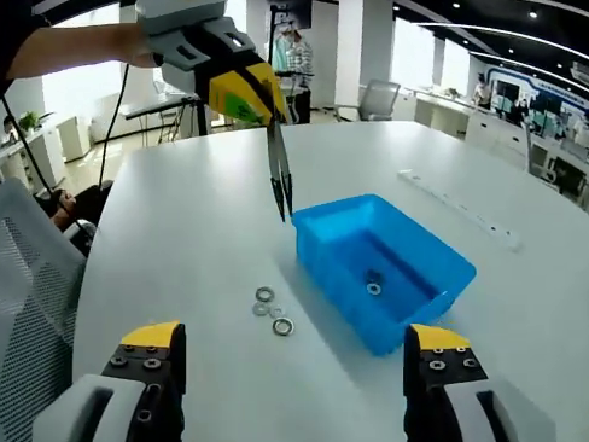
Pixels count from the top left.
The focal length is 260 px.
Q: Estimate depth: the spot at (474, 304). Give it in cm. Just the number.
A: 22.0
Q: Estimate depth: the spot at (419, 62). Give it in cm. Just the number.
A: 406.0
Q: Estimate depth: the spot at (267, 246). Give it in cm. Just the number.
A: 30.4
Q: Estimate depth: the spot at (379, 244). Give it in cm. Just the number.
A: 30.6
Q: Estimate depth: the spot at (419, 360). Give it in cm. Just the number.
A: 10.5
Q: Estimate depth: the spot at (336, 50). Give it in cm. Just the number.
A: 387.4
